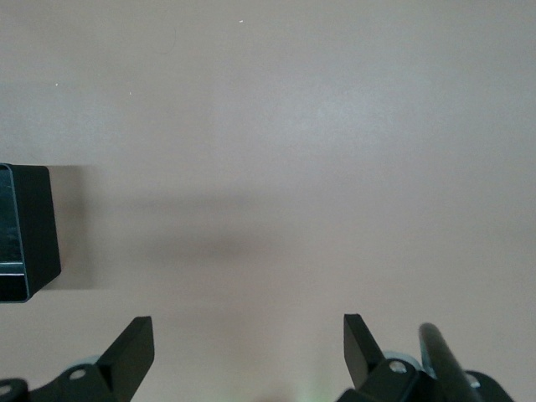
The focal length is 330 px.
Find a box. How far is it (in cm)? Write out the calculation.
Pixel: (26, 243)
Opposite edges: (30, 166), (30, 297)
Span in pixels = 297 − 166 = 131 px
Actual span ≈ 22.5 cm
Distance from the camera = focal length × actual span ÷ span in pixels = 330 × 22.5 ÷ 131 = 56.7 cm
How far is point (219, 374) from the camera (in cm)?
68.5
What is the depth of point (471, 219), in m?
0.621
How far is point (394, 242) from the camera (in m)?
0.631
